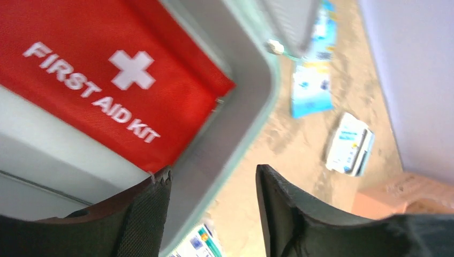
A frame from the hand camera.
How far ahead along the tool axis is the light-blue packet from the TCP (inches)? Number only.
8.2
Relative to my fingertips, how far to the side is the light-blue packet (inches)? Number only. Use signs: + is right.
5.4
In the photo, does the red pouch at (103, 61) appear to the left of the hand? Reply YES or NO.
YES.
